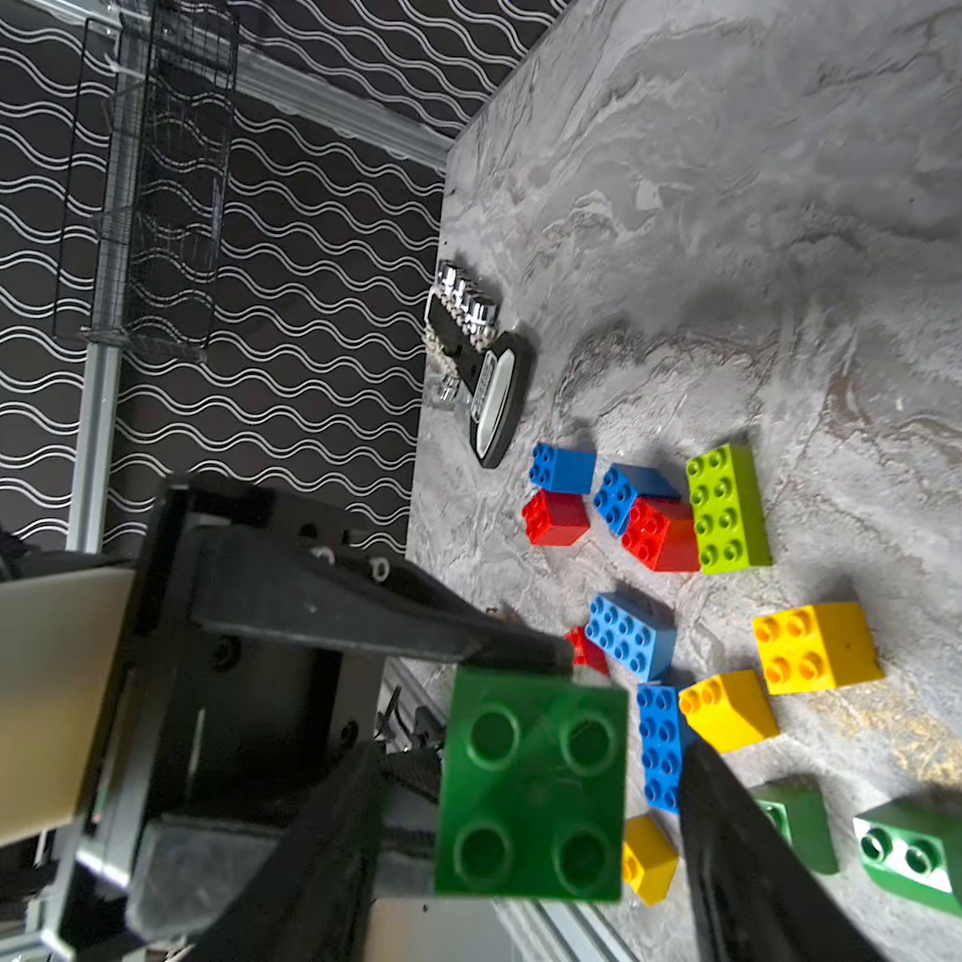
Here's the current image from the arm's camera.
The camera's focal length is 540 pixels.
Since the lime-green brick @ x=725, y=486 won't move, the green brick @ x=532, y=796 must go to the right in the image to meet it.
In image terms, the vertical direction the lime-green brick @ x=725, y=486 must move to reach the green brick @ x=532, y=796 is down.
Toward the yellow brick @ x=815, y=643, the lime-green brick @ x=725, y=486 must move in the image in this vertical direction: down.
